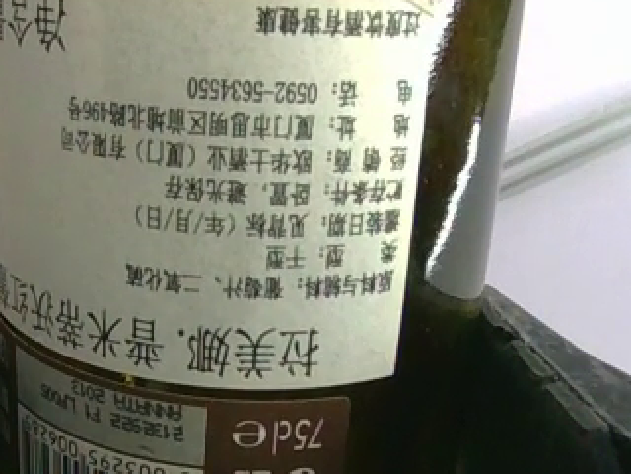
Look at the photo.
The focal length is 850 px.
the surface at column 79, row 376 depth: 104 mm.
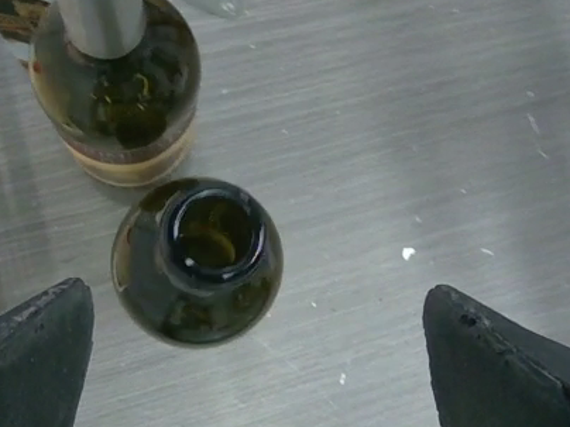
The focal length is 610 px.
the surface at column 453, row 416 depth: 125 mm.
